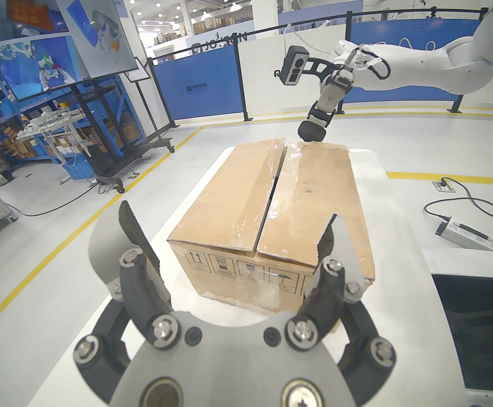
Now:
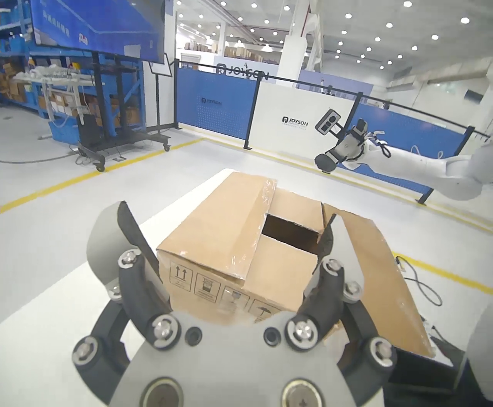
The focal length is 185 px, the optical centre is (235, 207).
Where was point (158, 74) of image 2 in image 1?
[137, 81]
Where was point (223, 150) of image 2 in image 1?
[225, 130]
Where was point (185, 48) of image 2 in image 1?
[155, 44]
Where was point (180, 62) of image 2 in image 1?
[154, 59]
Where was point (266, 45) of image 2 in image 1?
[233, 4]
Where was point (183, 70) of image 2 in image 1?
[160, 66]
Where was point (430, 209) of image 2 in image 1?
[467, 115]
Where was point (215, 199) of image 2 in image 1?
[213, 179]
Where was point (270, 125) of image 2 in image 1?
[264, 86]
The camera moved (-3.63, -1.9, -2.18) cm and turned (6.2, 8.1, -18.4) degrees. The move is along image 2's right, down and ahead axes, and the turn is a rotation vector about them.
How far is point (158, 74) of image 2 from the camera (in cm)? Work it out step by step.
Same point in image 1: (137, 81)
Lens distortion: small
Without the rotation = (137, 81) rotated by (-6.2, -8.1, 18.4) degrees = (153, 73)
Parallax in x = 153 - 158 = -5 px, too small to triangulate
Depth by eye ≈ 247.3 cm
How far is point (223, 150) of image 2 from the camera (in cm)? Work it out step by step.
Same point in image 1: (225, 130)
Lens distortion: small
Without the rotation = (225, 130) rotated by (-6.2, -8.1, 18.4) degrees = (221, 148)
Parallax in x = 221 - 223 = -2 px, too small to triangulate
Depth by eye ≈ 306.7 cm
